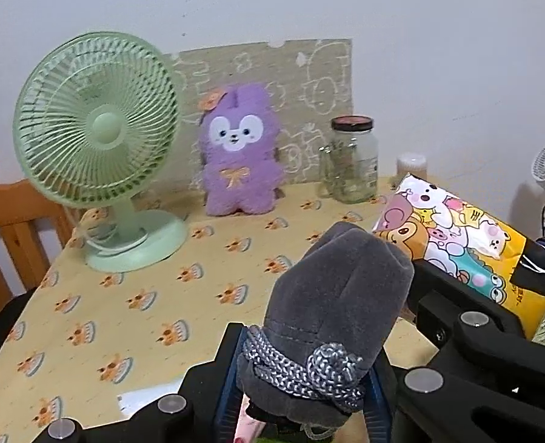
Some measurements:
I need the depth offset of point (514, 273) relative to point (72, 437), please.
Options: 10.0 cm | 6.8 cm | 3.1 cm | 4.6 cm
4.6 cm
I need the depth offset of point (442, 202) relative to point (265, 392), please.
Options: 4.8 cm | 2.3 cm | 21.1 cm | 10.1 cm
4.8 cm
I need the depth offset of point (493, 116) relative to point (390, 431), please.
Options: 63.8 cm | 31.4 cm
63.8 cm
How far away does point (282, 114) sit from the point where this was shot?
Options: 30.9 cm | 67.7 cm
67.7 cm
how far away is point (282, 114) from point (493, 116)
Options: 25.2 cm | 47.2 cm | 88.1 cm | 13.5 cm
47.2 cm
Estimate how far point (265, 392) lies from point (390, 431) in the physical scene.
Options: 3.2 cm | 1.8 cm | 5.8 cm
3.2 cm
